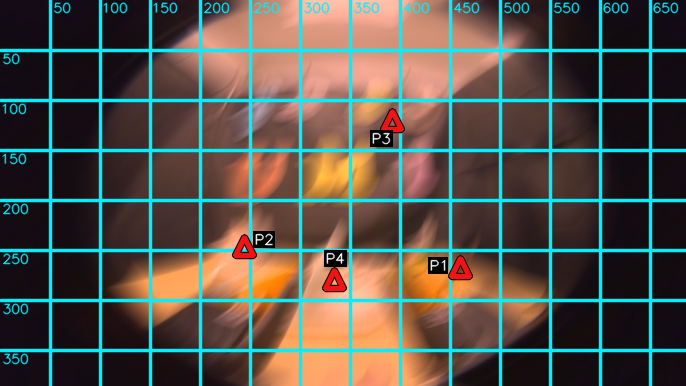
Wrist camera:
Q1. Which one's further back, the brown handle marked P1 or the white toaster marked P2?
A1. The white toaster, I'd say.

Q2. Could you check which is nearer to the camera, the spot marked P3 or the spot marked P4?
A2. The spot marked P4 is closer to the camera.

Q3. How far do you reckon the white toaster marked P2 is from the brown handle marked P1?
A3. Around 66 centimeters.

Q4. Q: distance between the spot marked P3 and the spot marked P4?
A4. That's roughly 112 centimeters.

